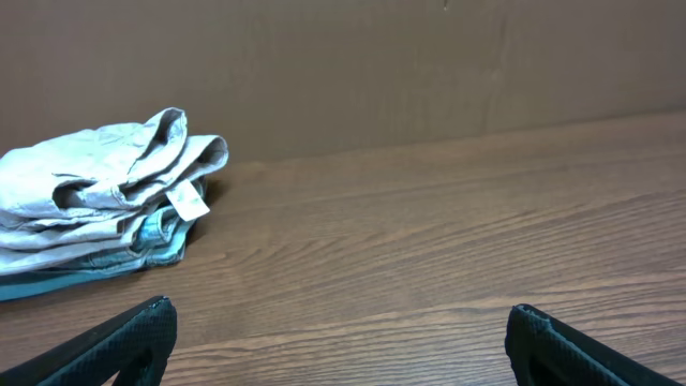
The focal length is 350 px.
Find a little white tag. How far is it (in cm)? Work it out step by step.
Location: (187, 202)
Edge pixels: (176, 185), (197, 216)
Size in the image = √((197 - 176)² + (216 - 185)²) = 37 px
True size ≈ 4.4 cm
Distance = focal length · true size / size in the image = 350 · 4.4 / 37 = 41.6 cm
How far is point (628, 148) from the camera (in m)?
0.55
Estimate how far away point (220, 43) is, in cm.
49.9
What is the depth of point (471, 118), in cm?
62.4
